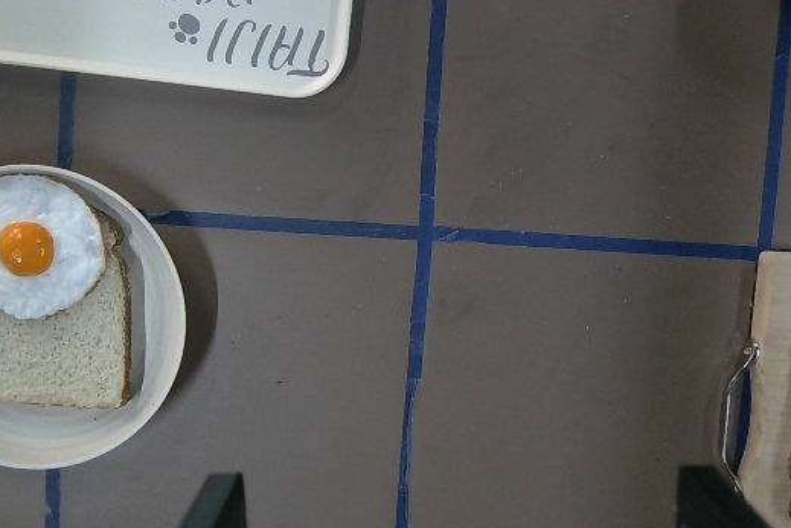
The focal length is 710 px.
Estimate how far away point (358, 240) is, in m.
0.48
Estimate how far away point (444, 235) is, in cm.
48.5
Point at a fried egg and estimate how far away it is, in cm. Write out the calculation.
Position in the image: (32, 258)
Opposite edges: (21, 175), (41, 317)
Size in the image = √((41 − 21)² + (317 − 175)²) = 143 px
Actual size ≈ 9.2 cm
Depth = focal length × actual size ÷ size in the image = 710 × 9.2 ÷ 143 = 45.7 cm
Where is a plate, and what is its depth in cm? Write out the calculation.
Position in the image: (16, 435)
Opposite edges: (49, 167), (49, 467)
Size in the image = 467 − 167 = 300 px
Actual size ≈ 20.0 cm
Depth = focal length × actual size ÷ size in the image = 710 × 20.0 ÷ 300 = 47.3 cm
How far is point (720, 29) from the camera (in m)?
0.48
